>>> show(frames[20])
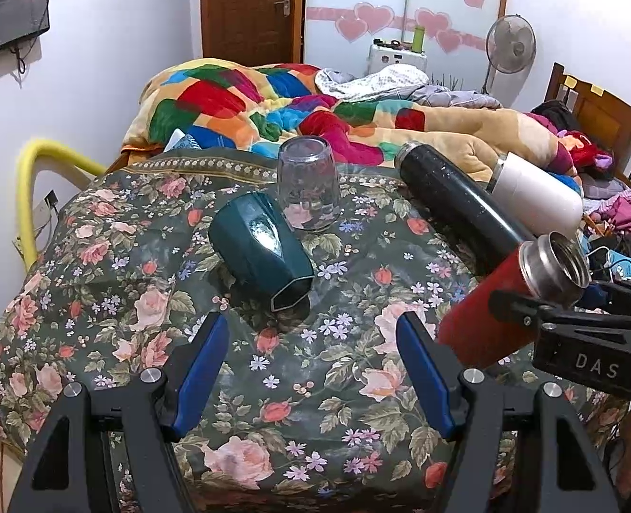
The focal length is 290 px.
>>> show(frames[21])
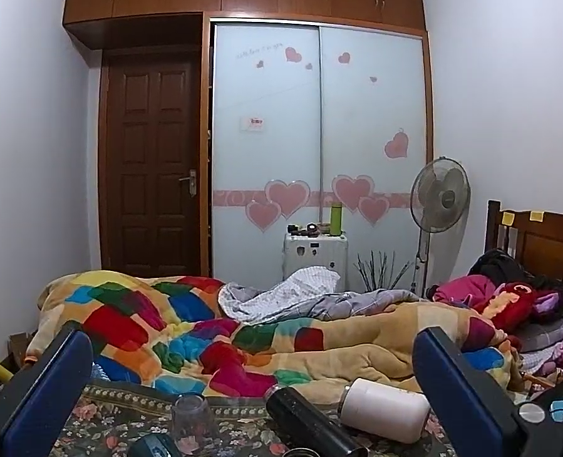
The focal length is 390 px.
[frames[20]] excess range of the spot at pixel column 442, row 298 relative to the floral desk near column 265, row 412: 6.9 cm
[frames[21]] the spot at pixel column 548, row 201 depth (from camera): 135.5 cm
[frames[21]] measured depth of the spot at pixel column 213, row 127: 227.2 cm
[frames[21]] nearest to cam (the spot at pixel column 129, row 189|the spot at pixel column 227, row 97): The spot at pixel column 227, row 97
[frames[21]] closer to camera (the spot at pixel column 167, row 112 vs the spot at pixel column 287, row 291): The spot at pixel column 287, row 291
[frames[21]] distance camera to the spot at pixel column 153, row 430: 53.5 cm
